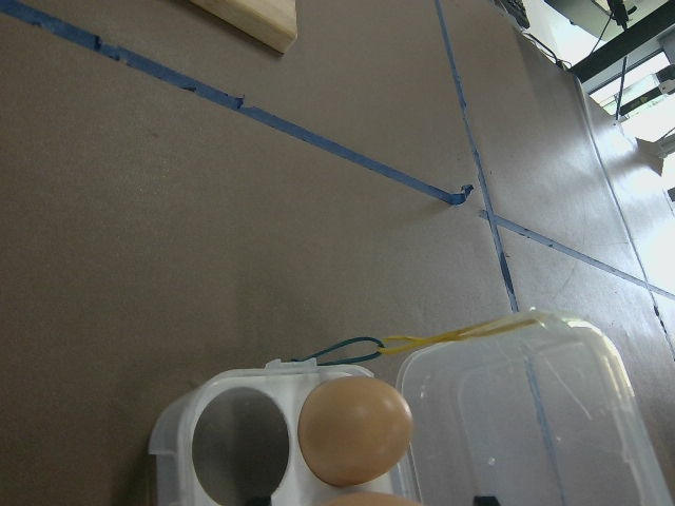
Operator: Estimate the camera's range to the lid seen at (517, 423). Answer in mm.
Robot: 207 mm
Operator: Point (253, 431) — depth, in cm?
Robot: 21.4 cm
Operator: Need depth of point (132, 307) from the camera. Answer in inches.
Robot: 8.1 in
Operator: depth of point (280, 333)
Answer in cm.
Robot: 25.0 cm
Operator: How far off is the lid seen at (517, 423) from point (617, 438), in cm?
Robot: 5.9 cm
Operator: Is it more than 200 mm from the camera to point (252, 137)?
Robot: yes
